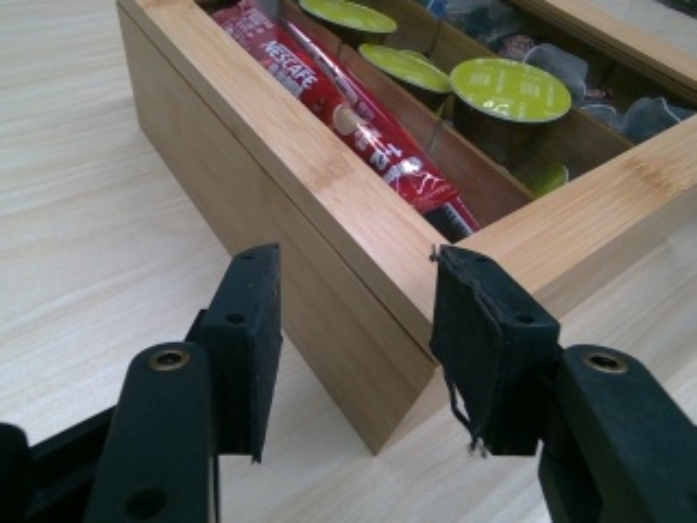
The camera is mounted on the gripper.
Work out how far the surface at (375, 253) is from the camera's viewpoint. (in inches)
5 inches
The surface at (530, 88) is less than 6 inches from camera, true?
No
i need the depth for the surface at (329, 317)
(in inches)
7 inches
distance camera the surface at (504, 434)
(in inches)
3 inches
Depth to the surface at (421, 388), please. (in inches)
5 inches
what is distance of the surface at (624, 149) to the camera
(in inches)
8 inches
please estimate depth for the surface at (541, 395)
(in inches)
3 inches
